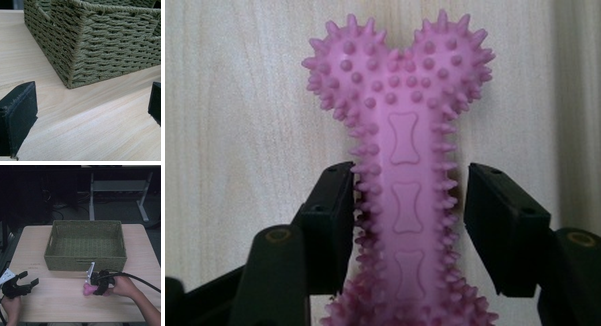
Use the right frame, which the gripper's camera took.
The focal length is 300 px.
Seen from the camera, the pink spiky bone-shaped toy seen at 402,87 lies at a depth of 7.3 cm.
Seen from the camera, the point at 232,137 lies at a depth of 11.5 cm.
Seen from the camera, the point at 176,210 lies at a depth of 11.6 cm.
